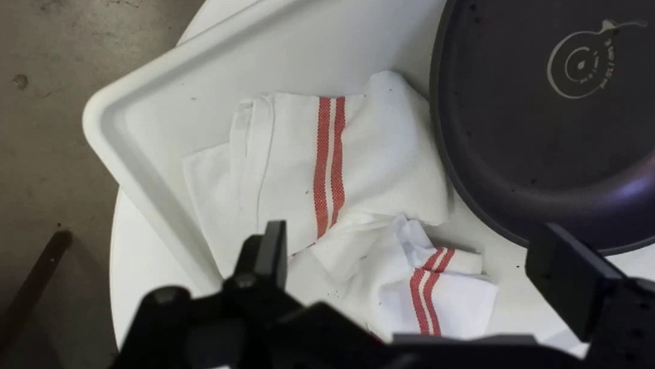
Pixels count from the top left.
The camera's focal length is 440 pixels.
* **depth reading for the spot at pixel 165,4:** 41 inches.
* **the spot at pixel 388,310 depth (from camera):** 14 inches.
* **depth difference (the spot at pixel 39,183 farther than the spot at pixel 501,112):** 30 inches.
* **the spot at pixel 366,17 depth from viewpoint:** 14 inches.
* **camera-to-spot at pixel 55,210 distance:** 47 inches.
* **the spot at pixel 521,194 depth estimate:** 16 inches.
